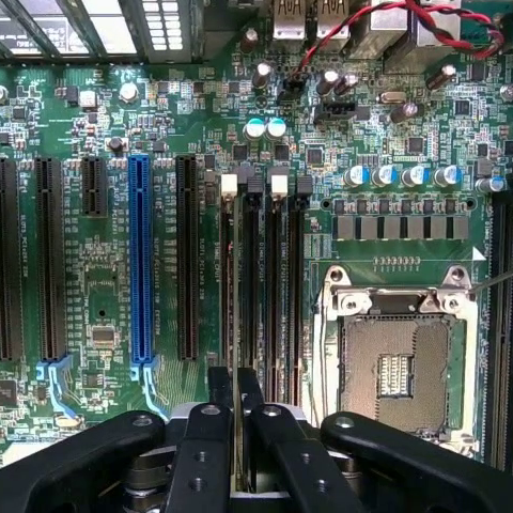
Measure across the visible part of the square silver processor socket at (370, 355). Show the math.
True size ~ 7.7 cm
Edge pixels: (312, 354), (477, 357)
Size in pixels = sqrt((477 - 312)**2 + (357 - 354)**2) = 165 px
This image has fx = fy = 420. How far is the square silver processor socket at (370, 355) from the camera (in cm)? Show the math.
Depth = focal length * true size / size in pixels = 420 * 7.7 / 165 = 19.6 cm
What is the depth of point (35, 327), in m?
0.20
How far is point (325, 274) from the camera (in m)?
0.19
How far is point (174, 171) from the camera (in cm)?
19.1
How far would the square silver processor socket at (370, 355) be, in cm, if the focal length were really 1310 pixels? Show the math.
Depth = focal length * true size / size in pixels = 1310 * 7.7 / 165 = 61.1 cm
